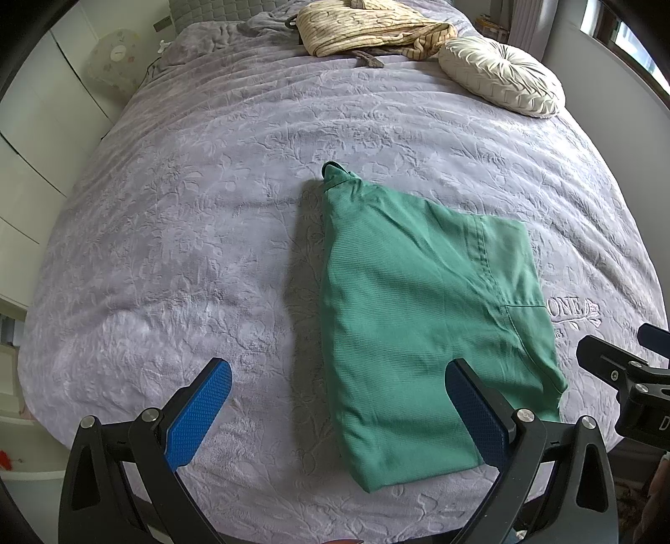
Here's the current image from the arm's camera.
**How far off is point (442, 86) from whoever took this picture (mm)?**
The camera is 457 millimetres from point (442, 86).

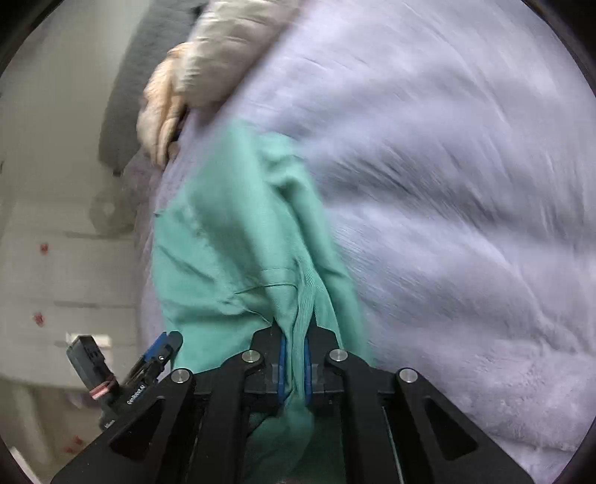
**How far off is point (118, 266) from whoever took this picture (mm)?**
The camera is 1823 millimetres from point (118, 266).

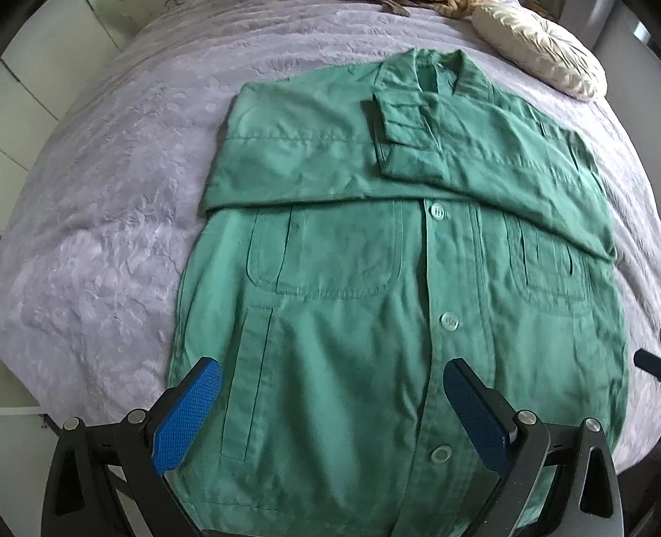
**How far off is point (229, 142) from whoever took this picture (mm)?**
The camera is 287 millimetres from point (229, 142).

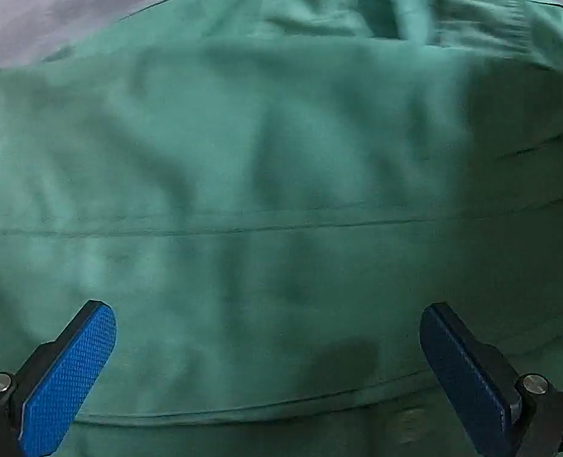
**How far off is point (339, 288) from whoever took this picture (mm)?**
The camera is 150 millimetres from point (339, 288).

